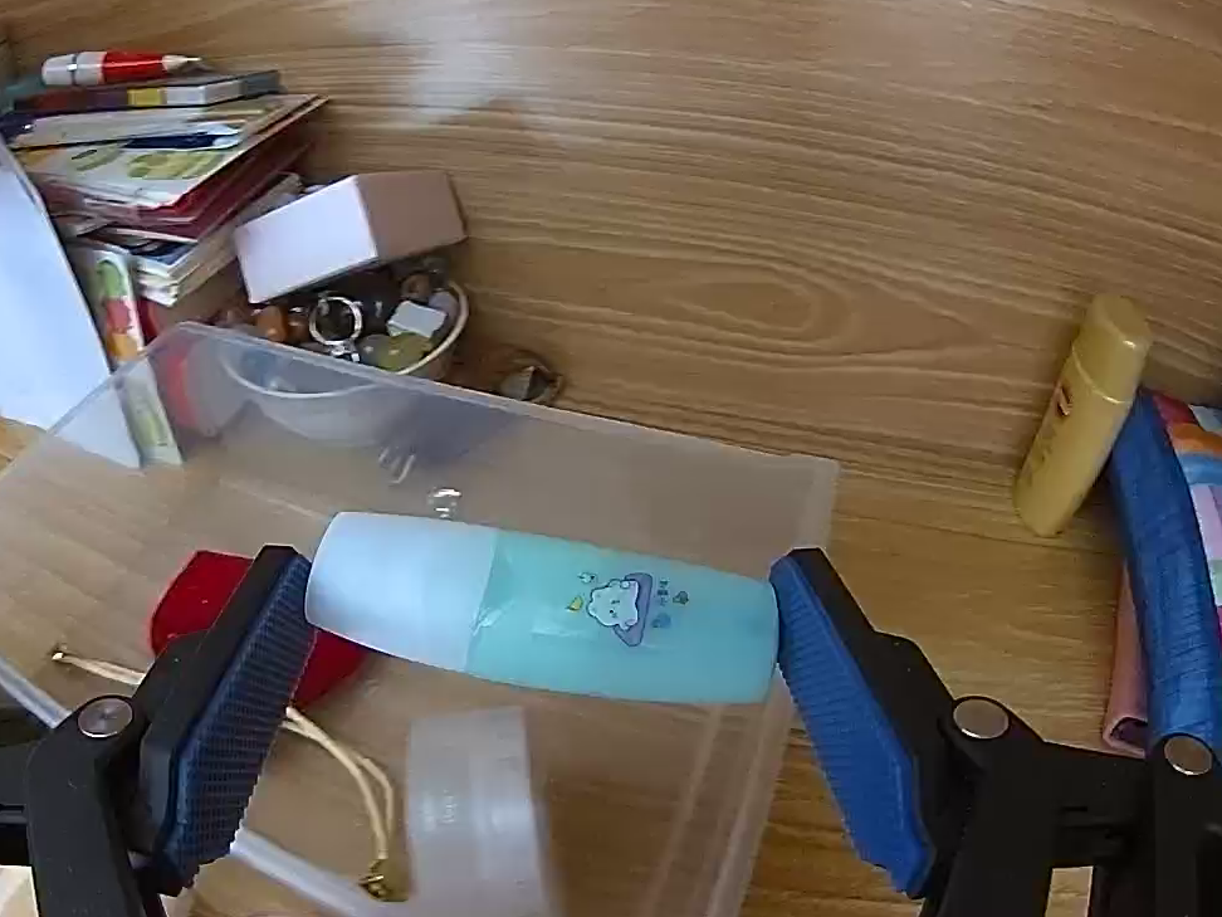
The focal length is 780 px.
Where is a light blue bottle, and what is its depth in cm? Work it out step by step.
Position in the image: (538, 611)
Endpoints: (530, 687), (555, 538)
Size in the image = √((555 − 530)² + (687 − 538)²) = 151 px
True size ≈ 2.2 cm
Depth = focal length × true size / size in the image = 780 × 2.2 / 151 = 11.4 cm
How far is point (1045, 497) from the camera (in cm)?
27.1
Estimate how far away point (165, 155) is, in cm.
28.2
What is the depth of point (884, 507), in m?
0.30
